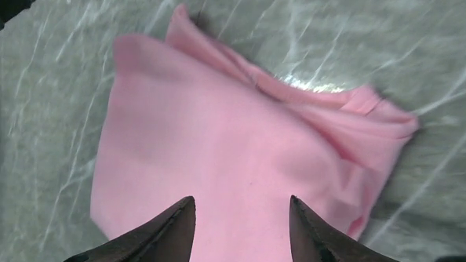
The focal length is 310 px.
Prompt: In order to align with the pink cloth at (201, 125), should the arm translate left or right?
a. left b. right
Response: a

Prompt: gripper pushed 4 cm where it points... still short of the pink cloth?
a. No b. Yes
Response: b

